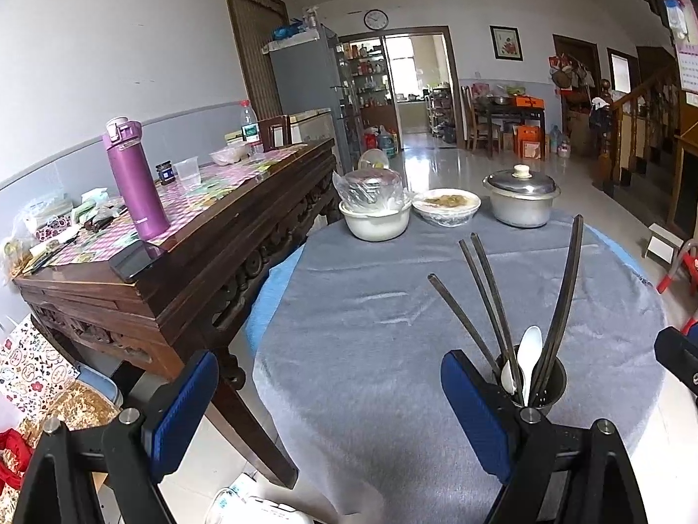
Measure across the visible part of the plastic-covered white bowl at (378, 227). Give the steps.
True span: about 15.2 cm
Edge pixels: (346, 221), (408, 221)
Apparent span = 408 - 346 = 62 px
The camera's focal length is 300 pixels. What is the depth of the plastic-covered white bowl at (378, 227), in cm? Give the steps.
Depth = focal length * true span / apparent span = 300 * 15.2 / 62 = 73.5 cm
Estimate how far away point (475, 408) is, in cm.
8.4
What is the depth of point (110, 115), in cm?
107.7
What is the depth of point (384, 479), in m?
0.27
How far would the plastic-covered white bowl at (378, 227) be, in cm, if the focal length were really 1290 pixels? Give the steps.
Depth = focal length * true span / apparent span = 1290 * 15.2 / 62 = 316.3 cm
